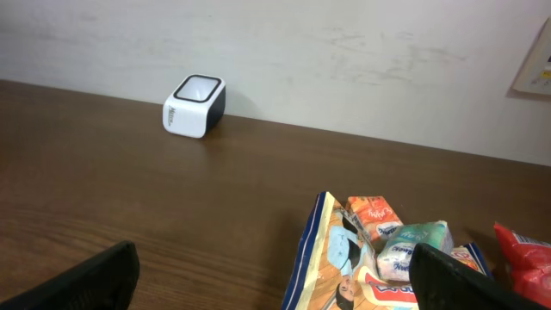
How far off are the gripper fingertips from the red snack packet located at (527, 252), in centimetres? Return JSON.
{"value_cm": 34.6}
